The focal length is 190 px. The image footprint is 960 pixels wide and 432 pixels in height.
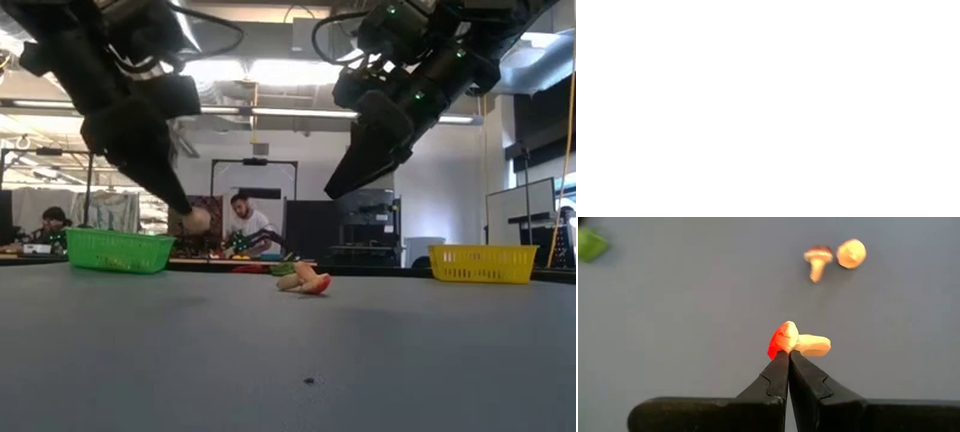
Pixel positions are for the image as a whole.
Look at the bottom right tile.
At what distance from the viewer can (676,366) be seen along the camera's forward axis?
0.620 feet

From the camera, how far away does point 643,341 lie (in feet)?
0.66

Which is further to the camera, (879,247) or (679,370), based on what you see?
(879,247)

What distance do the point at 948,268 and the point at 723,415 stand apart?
0.26 metres

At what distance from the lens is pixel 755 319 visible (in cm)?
19.7

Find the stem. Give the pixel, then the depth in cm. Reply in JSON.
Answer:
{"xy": [815, 345], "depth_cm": 11.6}

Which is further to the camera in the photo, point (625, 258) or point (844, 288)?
point (625, 258)

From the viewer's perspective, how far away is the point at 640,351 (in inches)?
7.76

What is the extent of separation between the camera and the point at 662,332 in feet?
0.66

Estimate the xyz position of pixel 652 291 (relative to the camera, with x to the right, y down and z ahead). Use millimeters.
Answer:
(-134, -39, 218)

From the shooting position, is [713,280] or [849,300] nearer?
[849,300]

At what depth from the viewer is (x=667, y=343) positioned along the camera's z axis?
19.7 centimetres

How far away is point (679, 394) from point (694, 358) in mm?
36

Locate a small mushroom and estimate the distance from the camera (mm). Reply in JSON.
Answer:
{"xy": [796, 341], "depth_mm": 111}

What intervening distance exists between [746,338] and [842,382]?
3.86 inches

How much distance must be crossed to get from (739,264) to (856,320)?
0.14 metres

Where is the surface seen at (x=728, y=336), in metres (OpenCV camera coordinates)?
(-0.042, 0.010, 0.194)

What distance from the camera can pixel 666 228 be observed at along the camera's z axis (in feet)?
0.81

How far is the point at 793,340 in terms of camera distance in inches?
4.32
